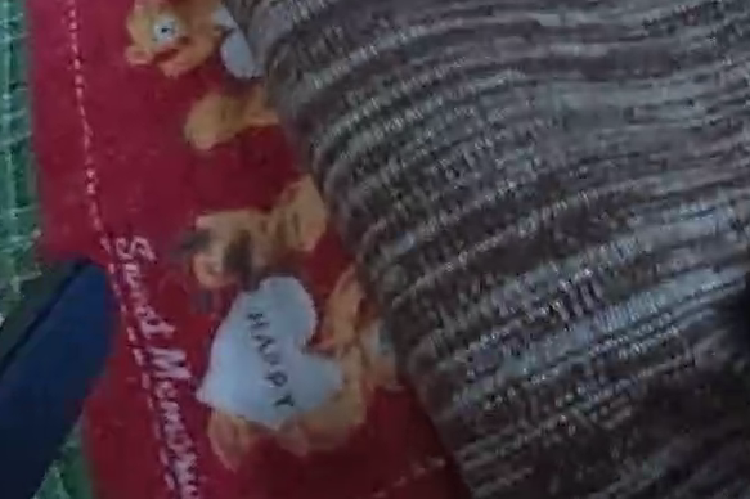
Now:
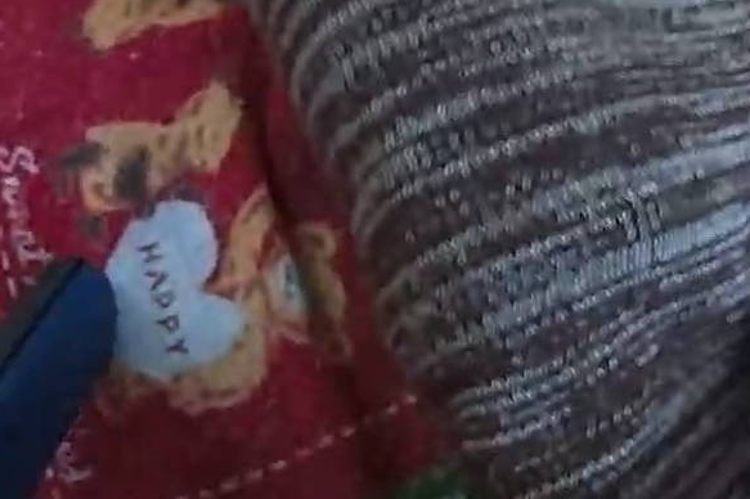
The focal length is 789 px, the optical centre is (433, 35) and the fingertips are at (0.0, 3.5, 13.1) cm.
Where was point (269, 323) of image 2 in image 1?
[366, 376]
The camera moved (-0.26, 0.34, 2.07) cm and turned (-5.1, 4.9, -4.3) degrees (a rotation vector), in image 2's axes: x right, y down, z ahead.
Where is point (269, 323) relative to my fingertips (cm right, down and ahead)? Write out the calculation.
Same point in image 1: (366, 376)
Lens distortion: too large to triangulate
Depth: about 11.1 cm
Right of the camera: about -2.5 cm
Down from the camera: about 4.3 cm
From the fingertips = (right, down, depth) - fingertips = (-2.5, 4.3, 11.1) - (0.0, 3.5, 13.1) = (-2.5, 0.8, -2.0) cm
Between the fingers? maybe
